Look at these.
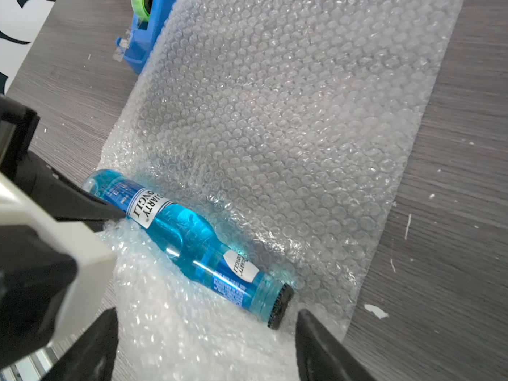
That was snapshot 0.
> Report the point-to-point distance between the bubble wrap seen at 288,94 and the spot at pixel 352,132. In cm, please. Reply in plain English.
Looks like 6.5cm.
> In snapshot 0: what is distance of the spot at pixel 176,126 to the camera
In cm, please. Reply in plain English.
Roughly 27.0cm from the viewpoint.
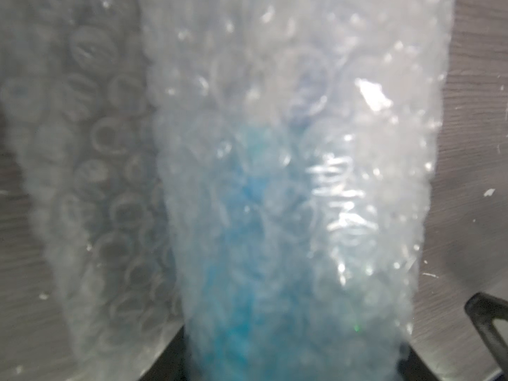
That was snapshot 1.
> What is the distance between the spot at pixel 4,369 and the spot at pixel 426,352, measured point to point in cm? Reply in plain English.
I'd say 24.6cm.
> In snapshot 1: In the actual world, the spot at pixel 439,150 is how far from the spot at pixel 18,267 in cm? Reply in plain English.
Around 18.5cm, point to point.
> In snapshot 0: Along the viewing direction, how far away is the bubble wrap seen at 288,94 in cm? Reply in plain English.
23.2cm or so.
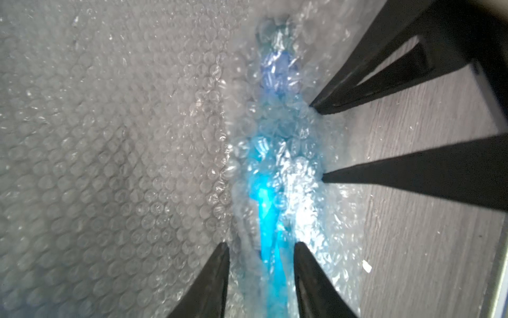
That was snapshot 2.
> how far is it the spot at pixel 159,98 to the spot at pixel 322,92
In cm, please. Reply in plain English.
That's roughly 12.2cm.
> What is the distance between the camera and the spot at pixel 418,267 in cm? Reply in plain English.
16.1cm from the camera.
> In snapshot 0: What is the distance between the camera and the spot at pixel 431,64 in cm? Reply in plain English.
Estimated at 20.5cm.
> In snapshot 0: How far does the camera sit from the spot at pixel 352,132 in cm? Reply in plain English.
Its depth is about 20.9cm.
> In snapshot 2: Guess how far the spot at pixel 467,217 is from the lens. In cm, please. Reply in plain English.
Approximately 16.3cm.
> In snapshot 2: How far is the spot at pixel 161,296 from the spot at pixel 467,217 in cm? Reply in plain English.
It's about 27.9cm.
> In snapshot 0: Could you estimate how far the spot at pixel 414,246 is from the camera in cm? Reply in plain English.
Roughly 18.2cm.
